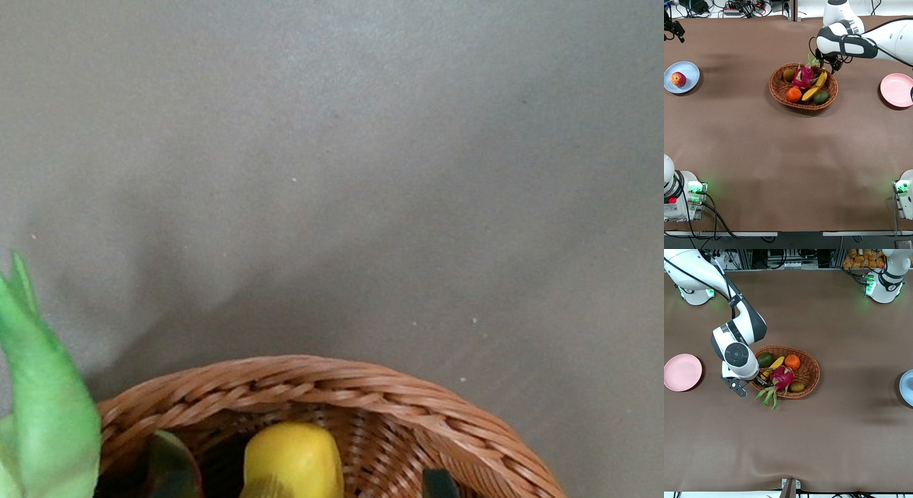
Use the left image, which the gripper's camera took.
> What forward distance along the gripper's axis separates the fingertips from the wicker basket @ (358, 381)?
[A] 0.03 m
[B] 0.06 m
A
> The gripper must shift which way to line up with the wicker basket @ (358, 381), left or right?
[A] right
[B] left
A
